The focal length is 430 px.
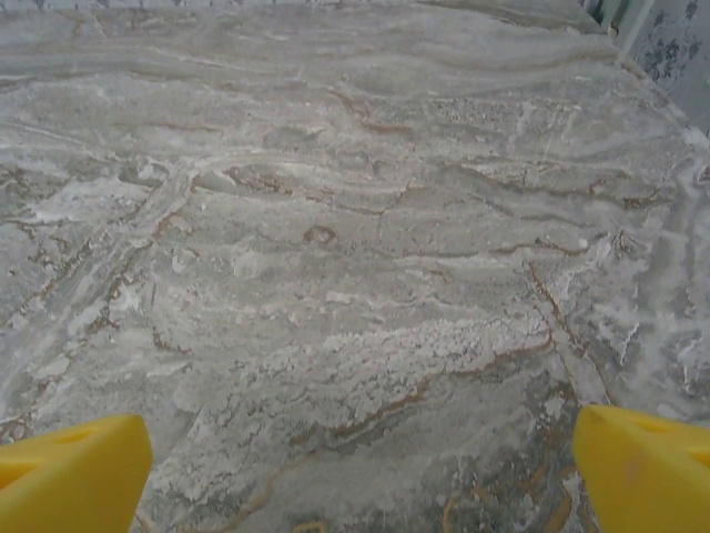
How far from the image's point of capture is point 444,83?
0.949ft

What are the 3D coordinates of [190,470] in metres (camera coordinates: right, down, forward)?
(-0.054, 0.067, 0.141)

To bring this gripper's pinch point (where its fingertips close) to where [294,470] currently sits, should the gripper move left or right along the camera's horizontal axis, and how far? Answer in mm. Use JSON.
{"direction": "left", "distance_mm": 21}

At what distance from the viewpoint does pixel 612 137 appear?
25.5 centimetres

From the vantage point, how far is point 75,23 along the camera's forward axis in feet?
1.102

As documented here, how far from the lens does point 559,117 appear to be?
26.7 centimetres

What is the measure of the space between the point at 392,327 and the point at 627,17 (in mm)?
409

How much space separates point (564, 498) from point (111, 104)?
1.019 feet

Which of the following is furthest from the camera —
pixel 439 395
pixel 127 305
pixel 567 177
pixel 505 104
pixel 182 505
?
pixel 505 104

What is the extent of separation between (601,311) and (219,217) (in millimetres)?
178

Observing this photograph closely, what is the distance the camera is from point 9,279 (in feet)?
0.612

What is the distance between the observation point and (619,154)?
245 millimetres

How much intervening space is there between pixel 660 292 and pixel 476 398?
0.100 m

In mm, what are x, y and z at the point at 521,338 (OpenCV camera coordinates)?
(66, 28, 172)

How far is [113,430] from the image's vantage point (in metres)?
0.082

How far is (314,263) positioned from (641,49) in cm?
39.6

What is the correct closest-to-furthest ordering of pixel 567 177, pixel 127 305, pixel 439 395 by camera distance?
pixel 439 395 < pixel 127 305 < pixel 567 177

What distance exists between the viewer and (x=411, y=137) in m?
0.252

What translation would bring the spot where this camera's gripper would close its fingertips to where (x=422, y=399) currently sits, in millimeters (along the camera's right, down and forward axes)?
(23, 12, 63)

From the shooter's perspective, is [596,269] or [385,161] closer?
[596,269]

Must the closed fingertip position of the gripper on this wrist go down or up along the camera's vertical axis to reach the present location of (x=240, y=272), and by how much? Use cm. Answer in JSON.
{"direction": "up", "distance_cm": 3.3}

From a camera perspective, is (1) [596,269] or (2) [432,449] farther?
(1) [596,269]

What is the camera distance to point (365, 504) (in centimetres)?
13.5

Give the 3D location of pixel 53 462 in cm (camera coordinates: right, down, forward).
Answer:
(-4.9, 3.2, 7.0)

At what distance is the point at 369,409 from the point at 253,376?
0.045 m

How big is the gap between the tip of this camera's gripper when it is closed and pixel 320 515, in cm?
5.9

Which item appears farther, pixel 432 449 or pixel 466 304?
pixel 466 304
